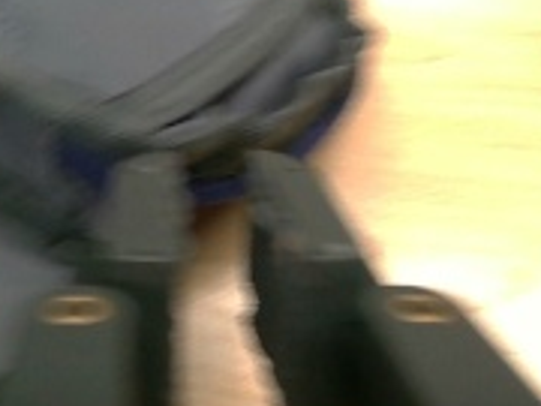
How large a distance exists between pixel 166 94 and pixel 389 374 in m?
0.065

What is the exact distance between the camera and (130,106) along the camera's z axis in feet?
0.366

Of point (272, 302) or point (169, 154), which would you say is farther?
point (169, 154)

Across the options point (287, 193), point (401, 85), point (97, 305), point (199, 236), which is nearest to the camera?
point (97, 305)

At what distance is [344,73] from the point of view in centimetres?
13.6

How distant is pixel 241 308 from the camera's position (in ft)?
0.495

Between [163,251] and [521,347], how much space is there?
0.104m

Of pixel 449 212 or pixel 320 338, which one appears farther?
pixel 449 212

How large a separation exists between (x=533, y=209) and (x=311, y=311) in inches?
4.10

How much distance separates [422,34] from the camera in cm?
18.4

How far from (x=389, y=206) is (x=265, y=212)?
79 millimetres

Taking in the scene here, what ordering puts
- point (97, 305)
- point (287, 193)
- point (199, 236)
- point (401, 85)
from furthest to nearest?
point (401, 85)
point (199, 236)
point (287, 193)
point (97, 305)

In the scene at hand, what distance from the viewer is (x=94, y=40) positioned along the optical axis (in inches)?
4.83

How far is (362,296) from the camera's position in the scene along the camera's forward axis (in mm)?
79

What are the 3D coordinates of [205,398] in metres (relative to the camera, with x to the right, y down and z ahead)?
(-0.015, 0.043, 0.144)

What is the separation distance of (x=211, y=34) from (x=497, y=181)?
0.270ft

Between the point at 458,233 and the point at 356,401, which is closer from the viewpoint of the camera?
the point at 356,401

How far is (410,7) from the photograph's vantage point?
187mm

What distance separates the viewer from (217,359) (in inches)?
5.79

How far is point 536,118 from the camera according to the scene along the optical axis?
176mm

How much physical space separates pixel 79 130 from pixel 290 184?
39mm

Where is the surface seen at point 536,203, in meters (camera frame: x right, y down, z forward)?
(0.062, 0.000, 0.168)

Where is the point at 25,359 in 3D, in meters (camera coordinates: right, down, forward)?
(-0.024, 0.015, 0.061)
